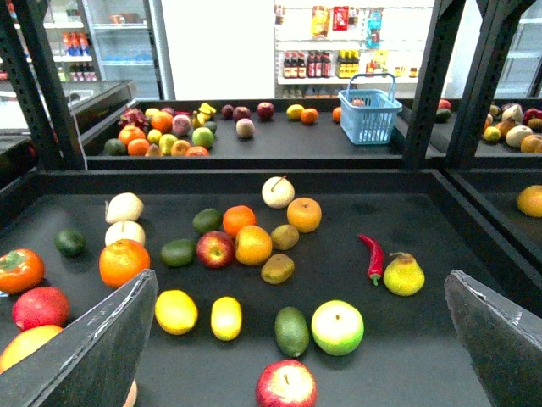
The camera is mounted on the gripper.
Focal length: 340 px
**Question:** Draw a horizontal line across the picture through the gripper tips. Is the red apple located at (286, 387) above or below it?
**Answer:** below

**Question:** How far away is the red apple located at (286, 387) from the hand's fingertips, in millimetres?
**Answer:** about 403 millimetres

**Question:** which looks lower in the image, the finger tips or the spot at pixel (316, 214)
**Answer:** the finger tips

